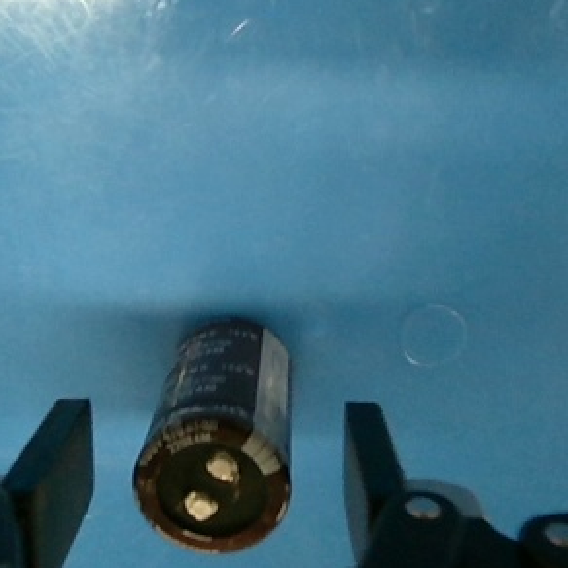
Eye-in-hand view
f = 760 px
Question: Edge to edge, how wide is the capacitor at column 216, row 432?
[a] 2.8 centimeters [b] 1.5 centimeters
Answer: a

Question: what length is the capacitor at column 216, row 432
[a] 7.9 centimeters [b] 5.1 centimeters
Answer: b

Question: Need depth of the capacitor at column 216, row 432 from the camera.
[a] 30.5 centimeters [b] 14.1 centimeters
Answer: b

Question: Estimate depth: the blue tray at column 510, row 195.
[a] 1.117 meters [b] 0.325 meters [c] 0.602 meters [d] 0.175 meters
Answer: d

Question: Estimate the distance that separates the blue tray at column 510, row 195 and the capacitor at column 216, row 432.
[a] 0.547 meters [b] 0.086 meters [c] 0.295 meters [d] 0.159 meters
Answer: b

